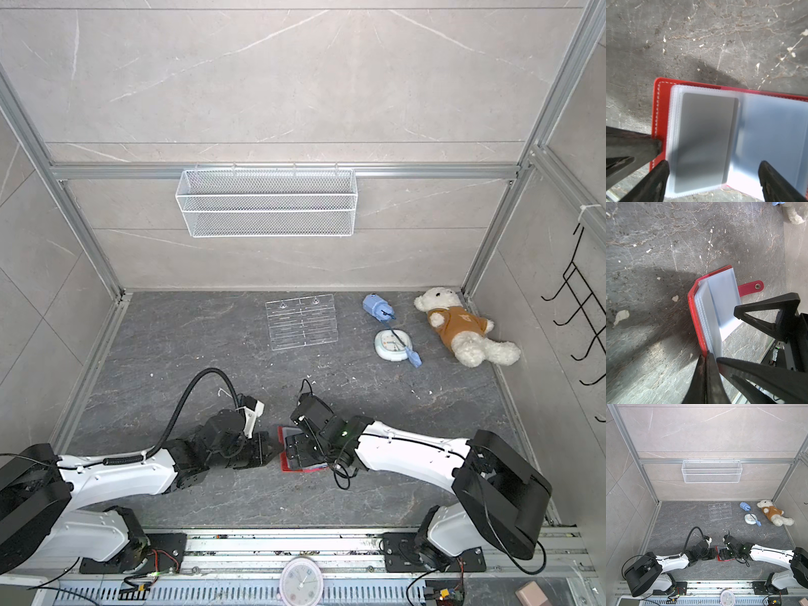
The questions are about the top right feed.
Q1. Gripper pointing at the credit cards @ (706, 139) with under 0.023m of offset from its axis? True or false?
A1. True.

